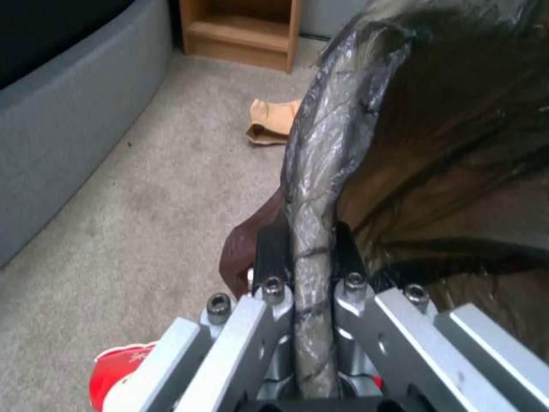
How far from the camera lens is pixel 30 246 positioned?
49.1 centimetres

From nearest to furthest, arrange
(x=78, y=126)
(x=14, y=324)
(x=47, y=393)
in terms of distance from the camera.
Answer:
(x=47, y=393), (x=14, y=324), (x=78, y=126)

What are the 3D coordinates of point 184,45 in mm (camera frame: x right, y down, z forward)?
(-334, -457, 1037)

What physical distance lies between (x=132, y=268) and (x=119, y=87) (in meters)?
0.358

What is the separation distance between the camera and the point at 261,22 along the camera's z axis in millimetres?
1119

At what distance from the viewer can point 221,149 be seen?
0.718m

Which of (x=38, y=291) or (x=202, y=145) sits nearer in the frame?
(x=38, y=291)

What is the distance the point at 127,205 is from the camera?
1.884 ft

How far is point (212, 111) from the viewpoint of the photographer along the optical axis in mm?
818

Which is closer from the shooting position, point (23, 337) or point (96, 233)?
point (23, 337)

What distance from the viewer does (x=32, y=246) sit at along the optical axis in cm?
49.2

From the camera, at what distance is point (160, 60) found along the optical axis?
2.754 feet

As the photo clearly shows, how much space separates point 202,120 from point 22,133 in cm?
40.5

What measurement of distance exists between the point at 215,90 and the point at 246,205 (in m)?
0.416

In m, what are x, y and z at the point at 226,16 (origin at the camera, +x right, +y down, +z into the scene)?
(-0.191, -0.573, 1.109)

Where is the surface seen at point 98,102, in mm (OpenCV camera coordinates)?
(-376, -171, 594)

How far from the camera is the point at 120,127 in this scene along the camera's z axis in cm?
68.1

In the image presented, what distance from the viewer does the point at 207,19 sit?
1.070 metres

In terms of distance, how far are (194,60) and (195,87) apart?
0.163 metres

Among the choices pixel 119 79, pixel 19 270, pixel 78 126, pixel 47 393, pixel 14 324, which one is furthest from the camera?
pixel 119 79

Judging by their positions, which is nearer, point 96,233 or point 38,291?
point 38,291

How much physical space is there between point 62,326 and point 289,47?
87.8 cm

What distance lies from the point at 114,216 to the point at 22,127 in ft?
0.580
